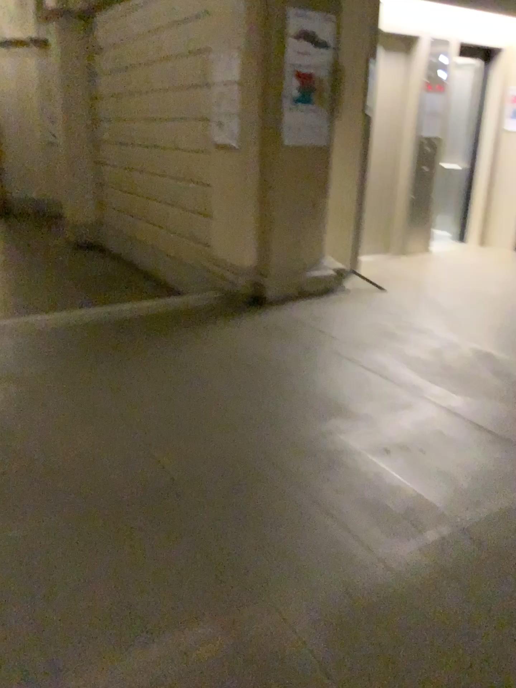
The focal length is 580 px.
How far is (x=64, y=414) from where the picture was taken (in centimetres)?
276

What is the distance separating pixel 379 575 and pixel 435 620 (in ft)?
0.70

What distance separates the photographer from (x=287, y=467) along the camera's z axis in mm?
2359

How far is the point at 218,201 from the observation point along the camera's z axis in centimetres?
476

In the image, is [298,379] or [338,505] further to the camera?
[298,379]

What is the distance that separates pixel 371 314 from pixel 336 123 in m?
1.67

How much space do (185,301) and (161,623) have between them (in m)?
3.18

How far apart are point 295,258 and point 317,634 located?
3.48 meters

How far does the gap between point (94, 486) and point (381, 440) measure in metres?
1.24

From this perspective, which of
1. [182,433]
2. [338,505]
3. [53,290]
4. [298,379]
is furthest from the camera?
[53,290]

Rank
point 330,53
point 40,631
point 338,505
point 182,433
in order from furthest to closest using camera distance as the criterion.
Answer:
point 330,53 > point 182,433 > point 338,505 > point 40,631

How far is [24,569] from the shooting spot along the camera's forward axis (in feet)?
5.86

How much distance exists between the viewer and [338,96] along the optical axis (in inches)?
186

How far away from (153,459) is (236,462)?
1.13ft

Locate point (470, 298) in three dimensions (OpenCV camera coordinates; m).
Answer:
(1.81, -0.32, 4.89)

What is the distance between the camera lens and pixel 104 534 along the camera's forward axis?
194 centimetres

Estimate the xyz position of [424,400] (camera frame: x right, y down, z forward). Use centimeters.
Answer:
(87, 33, 299)

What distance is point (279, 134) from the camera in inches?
170

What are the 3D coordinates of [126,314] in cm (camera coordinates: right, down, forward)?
(-96, -16, 425)

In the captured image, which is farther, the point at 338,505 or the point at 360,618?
the point at 338,505

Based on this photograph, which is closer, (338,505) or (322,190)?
(338,505)

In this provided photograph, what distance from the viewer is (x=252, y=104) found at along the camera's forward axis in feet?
14.2

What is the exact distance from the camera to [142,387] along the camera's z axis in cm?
305
